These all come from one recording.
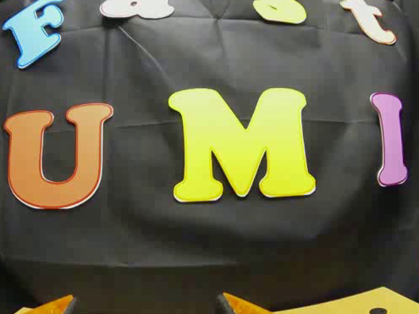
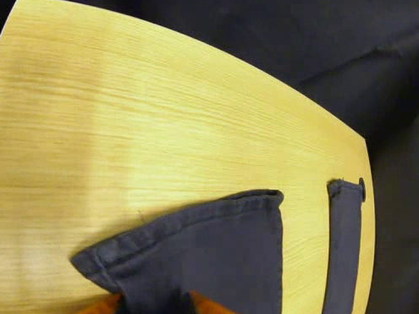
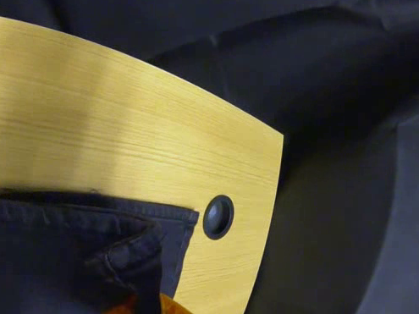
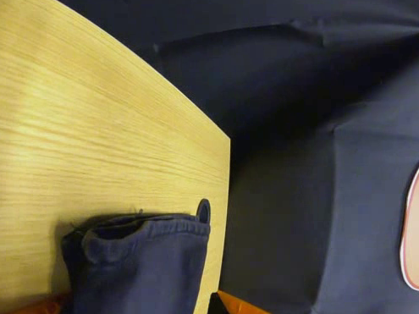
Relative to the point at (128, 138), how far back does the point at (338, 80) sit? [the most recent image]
approx. 9.7 in

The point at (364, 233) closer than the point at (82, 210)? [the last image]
no

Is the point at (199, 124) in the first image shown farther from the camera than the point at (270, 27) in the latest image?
yes

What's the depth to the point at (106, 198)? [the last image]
approx. 6.9 in

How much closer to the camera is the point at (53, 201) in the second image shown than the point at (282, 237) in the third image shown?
11.5 in

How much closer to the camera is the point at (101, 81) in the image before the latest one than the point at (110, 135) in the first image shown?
16.8 in

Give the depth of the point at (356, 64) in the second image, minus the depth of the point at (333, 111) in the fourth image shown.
5.4 in

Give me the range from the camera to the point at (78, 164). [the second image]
approx. 4.4 in

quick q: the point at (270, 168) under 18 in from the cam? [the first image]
no

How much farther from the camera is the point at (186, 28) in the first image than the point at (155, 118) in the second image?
22.1 in

